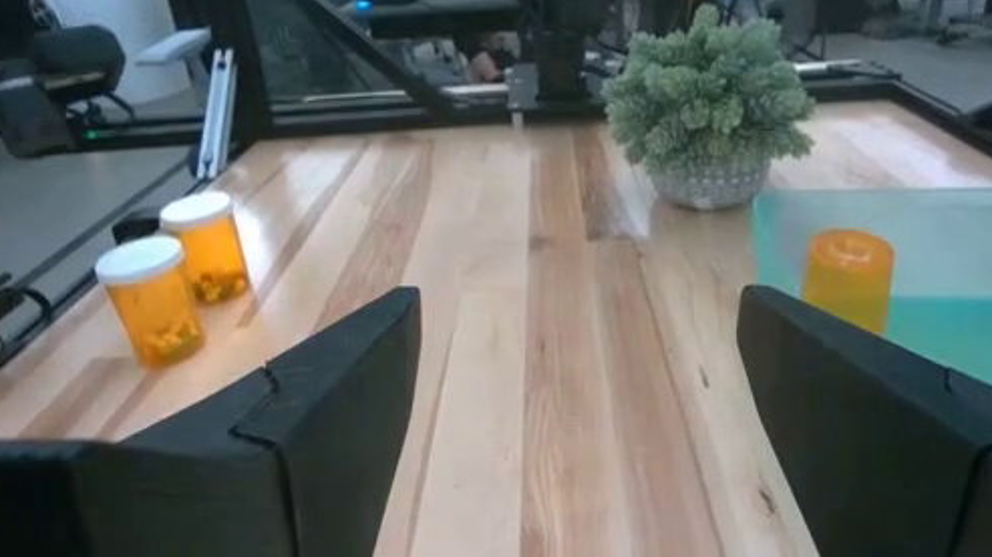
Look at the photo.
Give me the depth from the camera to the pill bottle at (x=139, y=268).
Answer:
roughly 355 mm
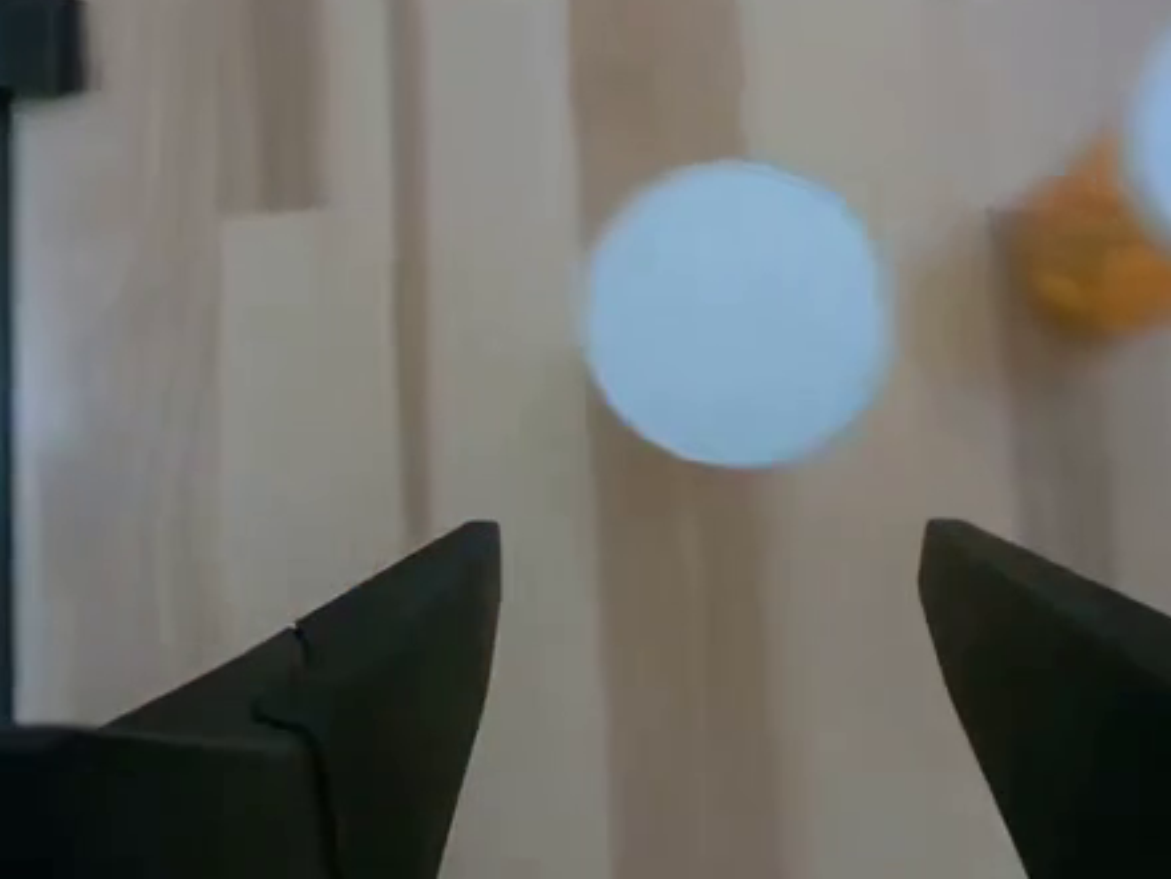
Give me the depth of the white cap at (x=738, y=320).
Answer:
roughly 128 mm
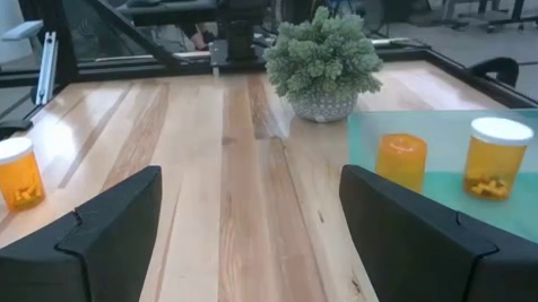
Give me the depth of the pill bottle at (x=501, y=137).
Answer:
roughly 318 mm
